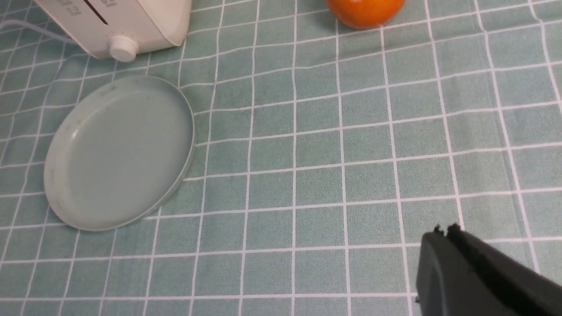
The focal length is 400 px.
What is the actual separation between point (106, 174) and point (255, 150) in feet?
0.615

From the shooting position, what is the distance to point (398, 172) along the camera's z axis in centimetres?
38.2

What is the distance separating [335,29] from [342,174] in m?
0.189

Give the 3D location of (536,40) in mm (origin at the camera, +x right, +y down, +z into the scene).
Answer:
(252, -122, 398)

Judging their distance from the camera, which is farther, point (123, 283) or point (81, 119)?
point (81, 119)

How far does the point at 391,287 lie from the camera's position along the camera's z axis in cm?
34.3

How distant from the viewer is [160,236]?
423 millimetres

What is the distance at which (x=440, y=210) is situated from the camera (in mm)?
358

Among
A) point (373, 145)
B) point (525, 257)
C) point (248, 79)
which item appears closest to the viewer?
point (525, 257)

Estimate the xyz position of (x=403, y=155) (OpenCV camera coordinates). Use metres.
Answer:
(0.116, -0.007, 0.388)

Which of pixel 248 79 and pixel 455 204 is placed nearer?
pixel 455 204

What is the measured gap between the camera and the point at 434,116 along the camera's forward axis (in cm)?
39.5

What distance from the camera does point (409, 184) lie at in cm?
37.5

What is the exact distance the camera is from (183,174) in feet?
1.428

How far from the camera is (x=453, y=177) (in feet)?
1.204

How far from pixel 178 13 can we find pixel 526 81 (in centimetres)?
39.3

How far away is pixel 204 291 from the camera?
0.385 meters

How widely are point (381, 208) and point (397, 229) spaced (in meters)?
0.024

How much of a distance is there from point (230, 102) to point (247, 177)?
0.337 feet

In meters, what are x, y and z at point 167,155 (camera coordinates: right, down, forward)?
(-0.135, -0.008, 0.462)

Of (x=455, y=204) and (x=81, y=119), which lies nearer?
(x=455, y=204)

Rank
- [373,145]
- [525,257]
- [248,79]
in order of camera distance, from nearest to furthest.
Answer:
[525,257]
[373,145]
[248,79]

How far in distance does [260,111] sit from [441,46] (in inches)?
8.14
